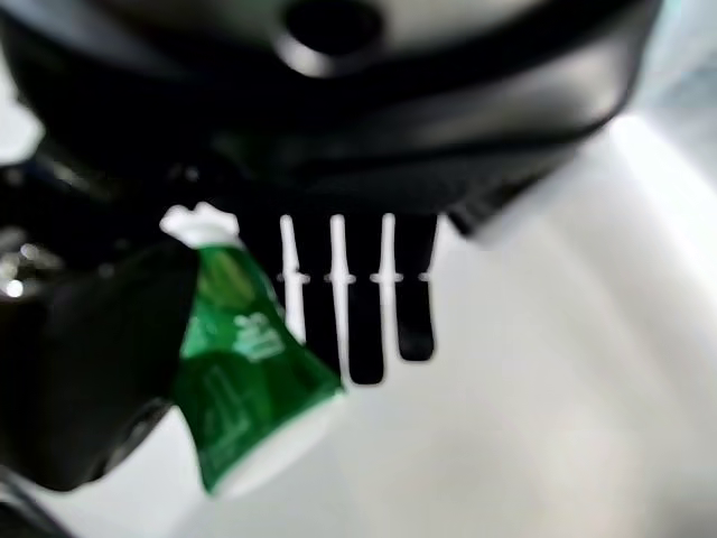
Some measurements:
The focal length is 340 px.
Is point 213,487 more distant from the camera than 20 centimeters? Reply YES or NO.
NO
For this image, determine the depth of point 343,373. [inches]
about 6.0 inches
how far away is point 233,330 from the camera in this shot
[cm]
about 9.9 centimeters
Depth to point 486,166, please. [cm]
about 6.2 centimeters
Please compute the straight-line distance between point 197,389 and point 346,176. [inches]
about 2.8 inches
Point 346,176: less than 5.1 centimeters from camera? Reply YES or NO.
NO
